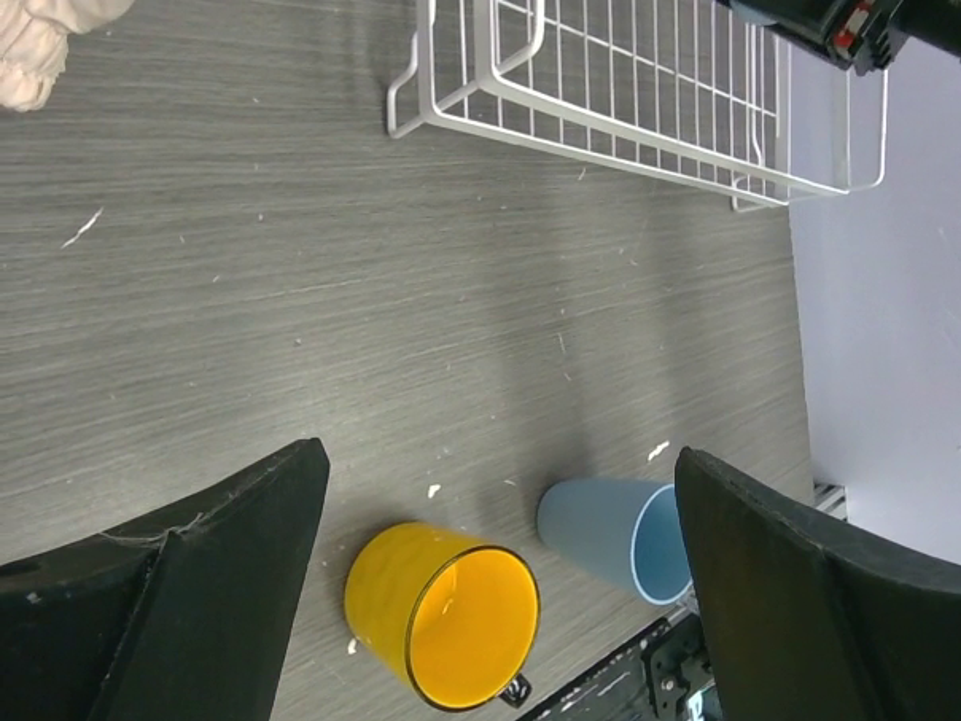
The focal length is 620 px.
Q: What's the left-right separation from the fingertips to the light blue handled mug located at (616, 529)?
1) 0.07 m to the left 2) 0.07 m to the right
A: 2
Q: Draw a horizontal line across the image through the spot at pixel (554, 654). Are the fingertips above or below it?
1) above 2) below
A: 1
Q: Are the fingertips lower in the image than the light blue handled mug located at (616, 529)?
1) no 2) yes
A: 1
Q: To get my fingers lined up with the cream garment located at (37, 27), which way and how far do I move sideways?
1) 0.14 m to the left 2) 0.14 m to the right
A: 1
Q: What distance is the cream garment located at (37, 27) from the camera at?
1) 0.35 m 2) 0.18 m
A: 2
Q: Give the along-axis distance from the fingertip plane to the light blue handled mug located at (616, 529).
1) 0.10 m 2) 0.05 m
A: 1
